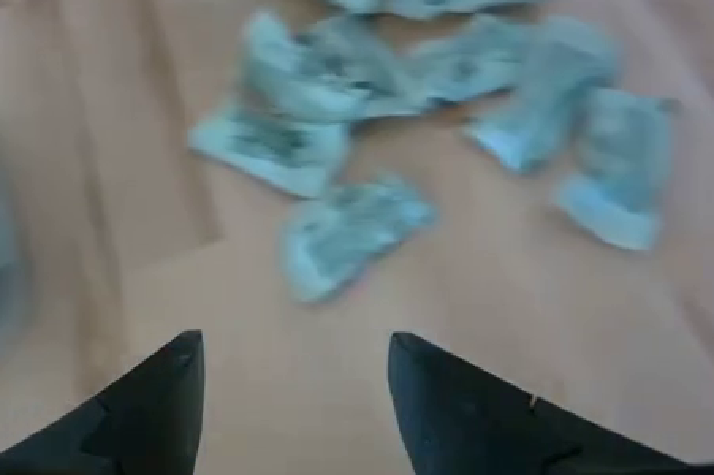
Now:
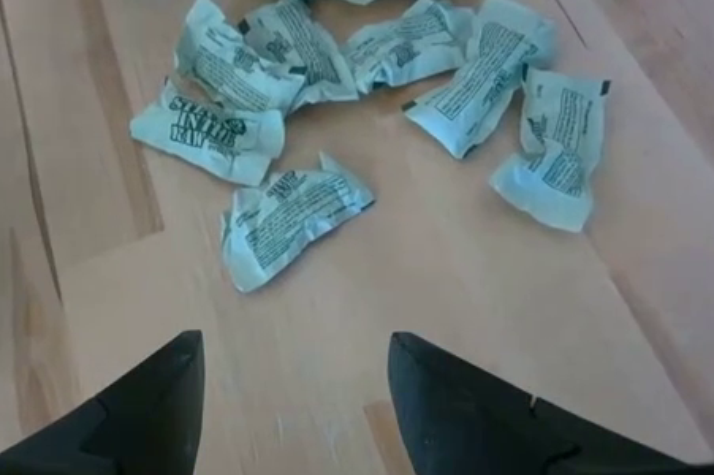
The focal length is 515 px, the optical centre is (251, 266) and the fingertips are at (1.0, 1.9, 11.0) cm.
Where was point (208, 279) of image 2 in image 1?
[268, 286]
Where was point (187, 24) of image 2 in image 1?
[247, 38]
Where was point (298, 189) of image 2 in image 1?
[359, 202]
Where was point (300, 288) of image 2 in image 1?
[360, 296]
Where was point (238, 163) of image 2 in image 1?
[299, 175]
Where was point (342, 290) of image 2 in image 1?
[403, 301]
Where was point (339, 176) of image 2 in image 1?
[401, 190]
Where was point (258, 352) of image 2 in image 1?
[318, 358]
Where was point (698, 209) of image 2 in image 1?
out of view
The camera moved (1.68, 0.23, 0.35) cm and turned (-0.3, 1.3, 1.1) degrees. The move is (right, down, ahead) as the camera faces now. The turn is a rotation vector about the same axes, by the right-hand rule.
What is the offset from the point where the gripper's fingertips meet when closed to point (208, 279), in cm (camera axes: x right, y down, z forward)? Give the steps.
Match in image 1: (268, 286)
Lens distortion: small
Without the rotation = (268, 286) rotated by (0.3, -1.3, -1.1) degrees = (257, 283)
Shift in x = 257 - 208 = 49 px
Pixels from centre = 257 - 251 = 6 px
Depth = (focal length · move right - pixels from centre · move ahead) / shift = (515 · 1.68 - 6 · 0.35) / 49 = (865.2 - 2.1) / 49 = 863.1 / 49 = 17.6 cm
Right of the camera = (x - centre x) · depth / focal length = (208 - 251) · 17.6 / 515 = -1.5 cm
Down from the camera = (y - centre y) · depth / focal length = (279 - 266) · 17.6 / 515 = 0.4 cm
From the fingertips = (right, down, depth) - fingertips = (-1.5, 0.4, 17.6) - (1.0, 1.9, 11.0) = (-2.5, -1.5, 6.6) cm
Between the fingers? no
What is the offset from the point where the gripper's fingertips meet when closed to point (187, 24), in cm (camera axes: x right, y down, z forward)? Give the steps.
Match in image 1: (247, 38)
Lens distortion: small
Without the rotation = (247, 38) rotated by (0.3, -1.3, -1.1) degrees = (231, 35)
Shift in x = 231 - 187 = 44 px
Pixels from centre = 231 - 251 = -20 px
Depth = (focal length · move right - pixels from centre · move ahead) / shift = (515 · 1.68 - (-20) · 0.35) / 44 = (865.2 - (-7)) / 44 = 872.2 / 44 = 19.8 cm
Right of the camera = (x - centre x) · depth / focal length = (187 - 251) · 19.8 / 515 = -2.5 cm
Down from the camera = (y - centre y) · depth / focal length = (24 - 266) · 19.8 / 515 = -9.3 cm
From the fingertips = (right, down, depth) - fingertips = (-2.5, -9.3, 19.8) - (1.0, 1.9, 11.0) = (-3.5, -11.2, 8.8) cm
Between the fingers? no
